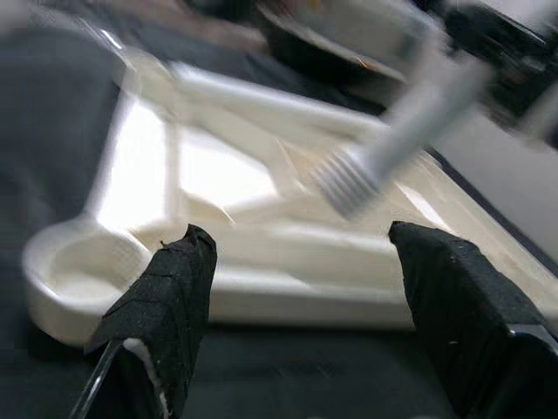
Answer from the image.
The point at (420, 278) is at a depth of 8.9 centimetres.
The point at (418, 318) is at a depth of 9.0 centimetres.
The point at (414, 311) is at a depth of 9.2 centimetres.
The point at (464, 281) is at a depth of 7.1 centimetres.
